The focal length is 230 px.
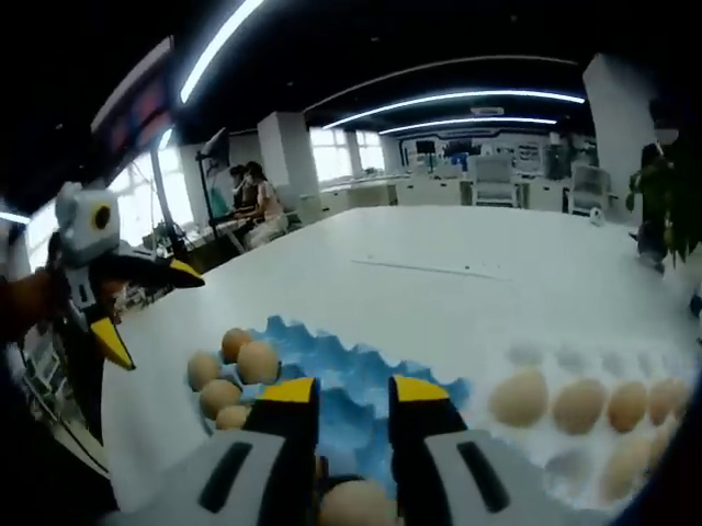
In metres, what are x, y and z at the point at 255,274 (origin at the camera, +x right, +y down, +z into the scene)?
(-0.242, 0.008, 0.529)

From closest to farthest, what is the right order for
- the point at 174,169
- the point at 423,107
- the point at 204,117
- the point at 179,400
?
the point at 179,400, the point at 204,117, the point at 174,169, the point at 423,107

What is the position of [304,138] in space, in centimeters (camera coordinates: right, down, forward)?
(-100.8, -269.8, 405.7)

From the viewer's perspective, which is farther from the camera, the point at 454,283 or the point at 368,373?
the point at 454,283

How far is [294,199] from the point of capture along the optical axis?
4.08 metres

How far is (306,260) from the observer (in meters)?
0.55

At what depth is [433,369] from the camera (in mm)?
193

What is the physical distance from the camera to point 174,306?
0.44 meters

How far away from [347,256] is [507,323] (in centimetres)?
36.6

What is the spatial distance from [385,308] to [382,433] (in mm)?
193

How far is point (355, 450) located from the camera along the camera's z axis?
0.11m

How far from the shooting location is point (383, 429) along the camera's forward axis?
0.407ft

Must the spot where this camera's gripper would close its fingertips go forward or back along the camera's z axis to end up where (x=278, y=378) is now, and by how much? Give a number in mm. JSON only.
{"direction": "forward", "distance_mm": 52}

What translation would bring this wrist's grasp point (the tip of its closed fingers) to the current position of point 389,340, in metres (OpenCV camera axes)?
(0.028, 0.021, 0.118)

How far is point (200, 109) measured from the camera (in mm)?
2400

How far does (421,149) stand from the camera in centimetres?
485.9

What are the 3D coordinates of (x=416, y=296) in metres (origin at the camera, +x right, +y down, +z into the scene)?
(0.088, 0.036, 0.317)

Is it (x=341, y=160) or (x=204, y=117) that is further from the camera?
(x=341, y=160)

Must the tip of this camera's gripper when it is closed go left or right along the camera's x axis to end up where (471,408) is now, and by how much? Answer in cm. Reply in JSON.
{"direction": "right", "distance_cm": 6.6}

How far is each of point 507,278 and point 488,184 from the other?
2.16 meters

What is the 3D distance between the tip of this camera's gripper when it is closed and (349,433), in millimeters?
60

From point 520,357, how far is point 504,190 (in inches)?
92.21

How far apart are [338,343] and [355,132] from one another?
6.72 m

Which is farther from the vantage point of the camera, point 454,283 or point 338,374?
point 454,283

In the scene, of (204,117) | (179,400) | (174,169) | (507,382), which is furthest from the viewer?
(174,169)

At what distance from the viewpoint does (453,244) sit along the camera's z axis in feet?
1.54

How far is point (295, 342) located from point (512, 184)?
2.42 m
